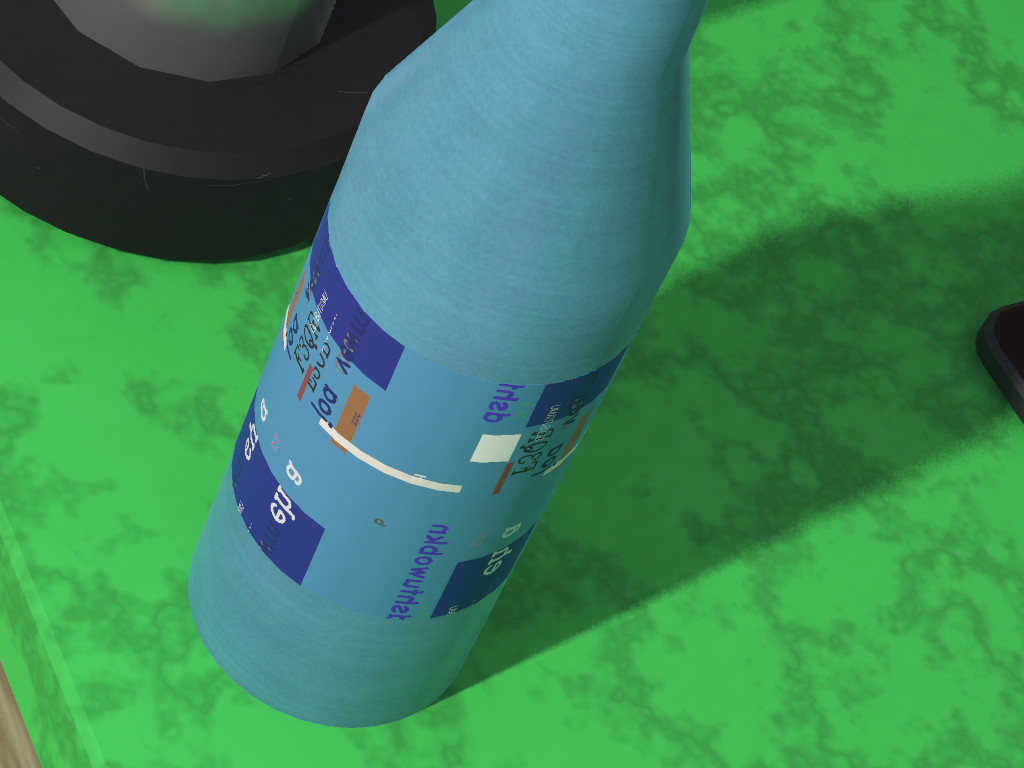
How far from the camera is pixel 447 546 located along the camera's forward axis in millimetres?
602

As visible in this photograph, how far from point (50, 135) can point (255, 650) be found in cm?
12.2

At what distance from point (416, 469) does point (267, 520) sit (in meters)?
0.044

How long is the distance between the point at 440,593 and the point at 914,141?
0.793 feet

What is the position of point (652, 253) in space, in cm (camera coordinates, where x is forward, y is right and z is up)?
(55.2, 2.4, 2.2)

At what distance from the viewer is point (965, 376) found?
29.91 inches

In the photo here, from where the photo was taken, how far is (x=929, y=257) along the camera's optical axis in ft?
2.560

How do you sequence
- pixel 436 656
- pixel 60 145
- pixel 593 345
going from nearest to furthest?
pixel 593 345
pixel 436 656
pixel 60 145

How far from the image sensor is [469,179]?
0.537 metres

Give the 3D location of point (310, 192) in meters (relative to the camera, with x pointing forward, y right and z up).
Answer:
(0.703, -0.044, 0.041)

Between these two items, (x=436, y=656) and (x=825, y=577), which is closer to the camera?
(x=436, y=656)

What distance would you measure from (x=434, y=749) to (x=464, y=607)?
0.041m

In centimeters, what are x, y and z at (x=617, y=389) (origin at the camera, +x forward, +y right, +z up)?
(72.5, 2.4, -0.1)

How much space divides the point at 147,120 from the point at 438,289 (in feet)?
0.512

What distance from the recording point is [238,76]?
0.700 metres

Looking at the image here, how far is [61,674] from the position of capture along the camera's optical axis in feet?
2.096

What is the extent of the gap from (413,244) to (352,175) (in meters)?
0.021

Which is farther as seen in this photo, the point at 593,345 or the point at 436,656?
the point at 436,656

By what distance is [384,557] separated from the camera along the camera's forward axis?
1.980ft

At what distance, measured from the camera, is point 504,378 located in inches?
22.12

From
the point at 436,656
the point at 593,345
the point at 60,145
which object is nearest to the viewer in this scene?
the point at 593,345

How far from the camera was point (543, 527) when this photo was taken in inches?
27.37
